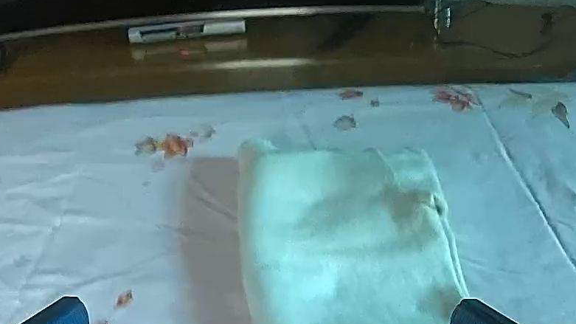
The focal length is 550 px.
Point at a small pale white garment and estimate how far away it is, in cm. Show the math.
Location: (351, 265)
Edge pixels: (241, 259), (453, 241)
Size in the image = sqrt((453 - 241)^2 + (259 - 241)^2) = 213 px
Physical size ≈ 18.3 cm
Distance from the camera = focal length * physical size / size in the image = 550 * 18.3 / 213 = 47.3 cm
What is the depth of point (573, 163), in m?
0.577
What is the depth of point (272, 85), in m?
1.118
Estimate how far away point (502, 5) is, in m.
1.334
